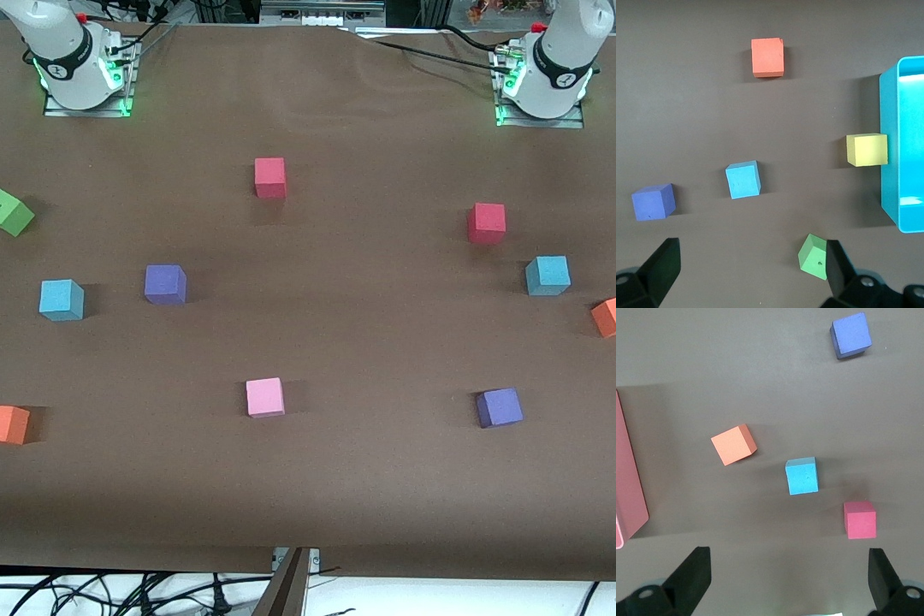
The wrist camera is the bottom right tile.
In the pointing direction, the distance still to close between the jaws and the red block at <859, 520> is 0.38 m.
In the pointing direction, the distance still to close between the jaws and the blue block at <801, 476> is 0.36 m.
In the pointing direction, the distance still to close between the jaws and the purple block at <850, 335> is 0.34 m.
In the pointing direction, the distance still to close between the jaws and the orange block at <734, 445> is 0.36 m.
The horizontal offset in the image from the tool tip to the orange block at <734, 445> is 0.13 m left.
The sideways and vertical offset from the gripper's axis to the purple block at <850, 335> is 0.09 m right and 0.24 m up.
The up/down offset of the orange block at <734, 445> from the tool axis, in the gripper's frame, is 0.05 m up.
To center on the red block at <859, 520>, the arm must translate right.
